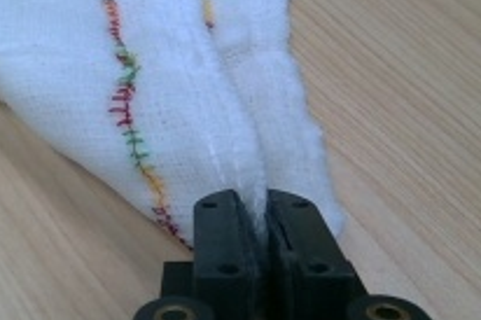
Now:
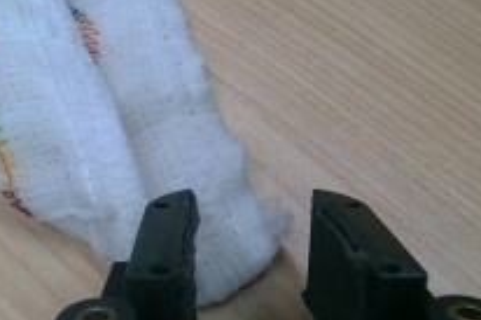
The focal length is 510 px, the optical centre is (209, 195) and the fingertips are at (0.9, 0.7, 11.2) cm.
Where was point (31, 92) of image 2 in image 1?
[176, 120]
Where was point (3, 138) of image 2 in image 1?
[150, 164]
